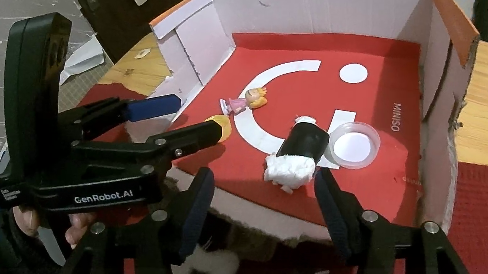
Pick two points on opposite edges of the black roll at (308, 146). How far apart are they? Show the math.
Actual span ≈ 3.1 cm
Opposite edges: (288, 136), (322, 154)
Span in pixels = √((322 - 288)² + (154 - 136)²) = 38 px
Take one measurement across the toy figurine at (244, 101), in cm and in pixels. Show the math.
Actual span ≈ 4.7 cm
Opposite edges: (221, 108), (265, 95)
Span in pixels = √((265 - 221)² + (108 - 95)²) = 46 px
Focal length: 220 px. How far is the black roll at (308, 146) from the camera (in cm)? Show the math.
Depth = focal length × actual span / span in pixels = 220 × 3.1 / 38 = 17.9 cm
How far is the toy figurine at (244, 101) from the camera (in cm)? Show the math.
Depth = focal length × actual span / span in pixels = 220 × 4.7 / 46 = 22.5 cm
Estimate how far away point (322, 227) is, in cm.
13.0
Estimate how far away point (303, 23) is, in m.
0.252
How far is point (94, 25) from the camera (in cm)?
82.4
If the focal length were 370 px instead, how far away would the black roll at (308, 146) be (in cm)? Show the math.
Depth = focal length × actual span / span in pixels = 370 × 3.1 / 38 = 30.2 cm
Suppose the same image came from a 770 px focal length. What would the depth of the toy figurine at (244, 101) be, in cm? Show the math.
Depth = focal length × actual span / span in pixels = 770 × 4.7 / 46 = 78.7 cm
